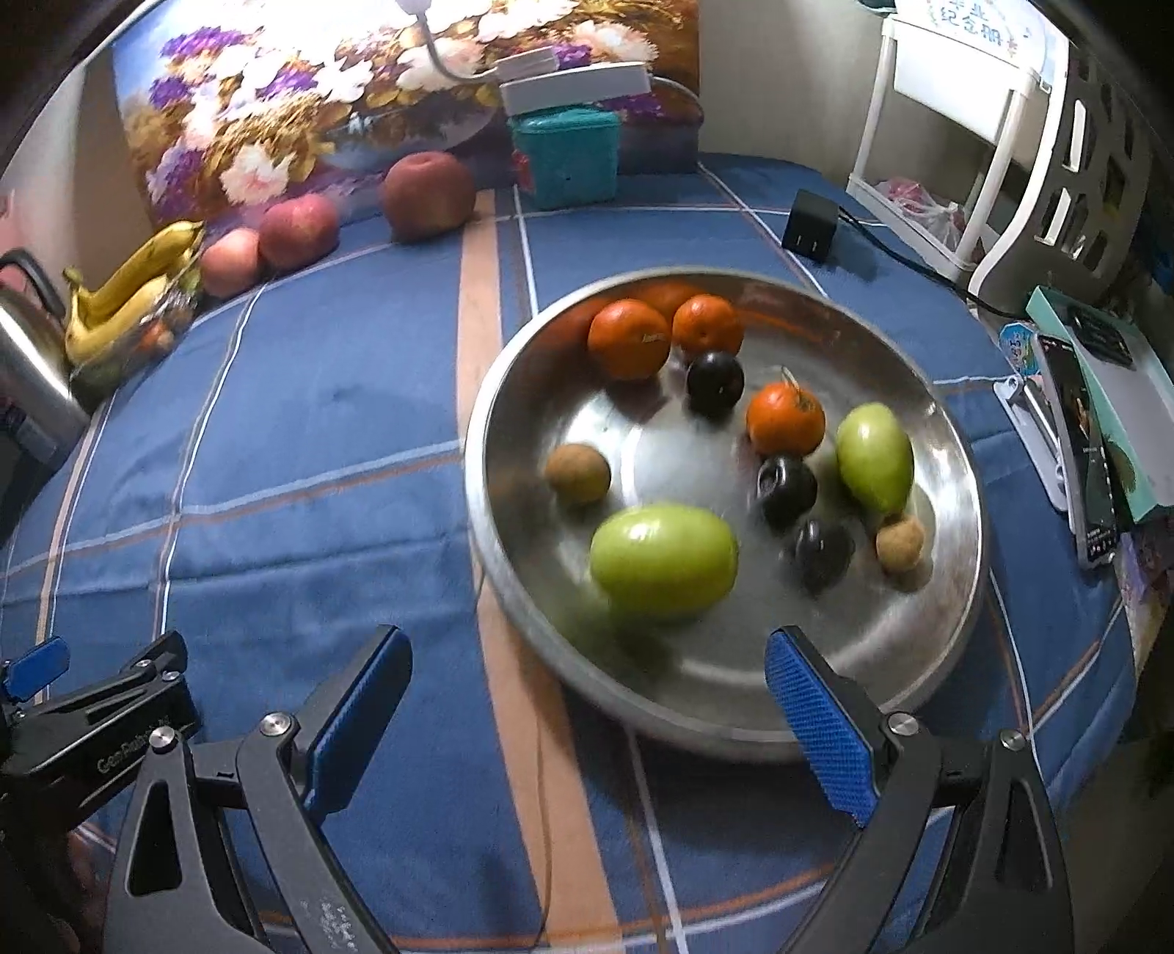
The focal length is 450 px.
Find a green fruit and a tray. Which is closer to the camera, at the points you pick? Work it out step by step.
Green fruit: pixel (662, 562), depth: about 13.9 cm
Tray: pixel (947, 470), depth: about 16.7 cm
Compare the depths: 13.9 < 16.7
Answer: green fruit
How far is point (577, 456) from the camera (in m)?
0.172
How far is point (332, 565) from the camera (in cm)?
17.6
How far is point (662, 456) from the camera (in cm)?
19.9
